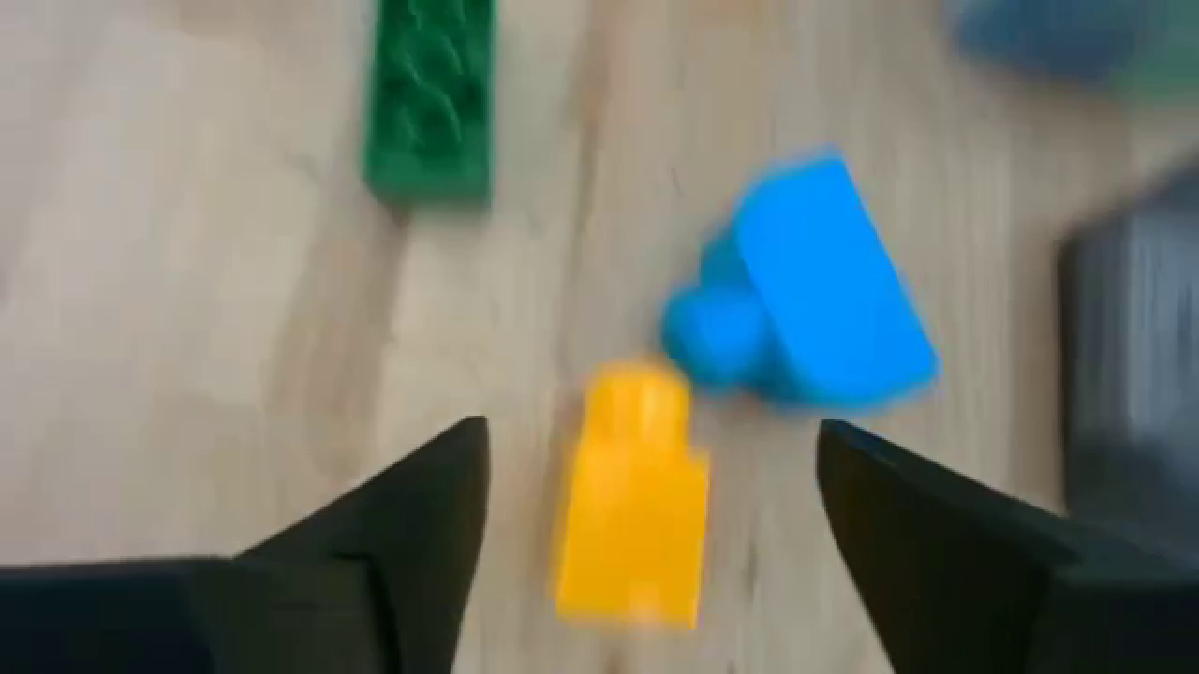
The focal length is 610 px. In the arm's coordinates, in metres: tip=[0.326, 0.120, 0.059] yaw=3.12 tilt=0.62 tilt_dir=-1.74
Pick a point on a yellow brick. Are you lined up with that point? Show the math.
Yellow brick: at (634, 491)
Going straight down, the gripper lands at: (642, 451)
Offset right in the picture ≈ -0.002 m
Offset up in the picture ≈ -0.008 m
Picture right, in the arm's axes = (cos(yaw), sin(yaw)) = (cos(3.12), sin(3.12)) = (-1.000, 0.022)
Picture up, in the arm's axes = (-sin(yaw), cos(yaw)) = (-0.022, -1.000)
Move = offset right × picture right + offset up × picture up = -0.002 × (-1.000, 0.022) + (-0.008) × (-0.022, -1.000) = (0.002, 0.008) m
Target = tip + move = (0.326, 0.120) + (0.002, 0.008) = (0.328, 0.128) m
Length of the move = √(0.002² + 0.008²) = 0.008 m
Lined up (within 0.02 m)? 0.008 < 0.02, so yes
